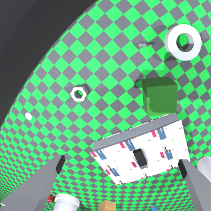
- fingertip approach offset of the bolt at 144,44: 145 mm.
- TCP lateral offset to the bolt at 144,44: 33 mm right.
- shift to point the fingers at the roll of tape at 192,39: 112 mm right, 113 mm up.
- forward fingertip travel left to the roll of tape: 139 mm.
